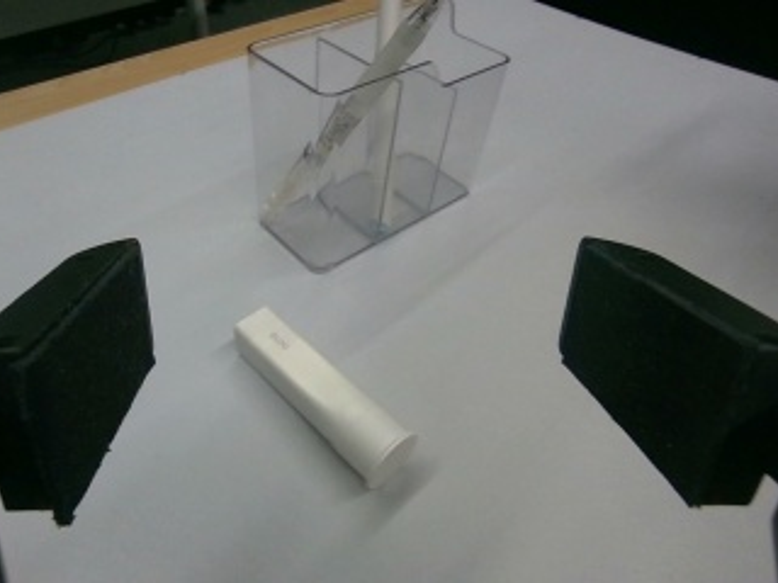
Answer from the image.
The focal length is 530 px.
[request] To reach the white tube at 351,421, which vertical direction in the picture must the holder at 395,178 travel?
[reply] down
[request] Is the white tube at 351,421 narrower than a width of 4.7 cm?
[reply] yes
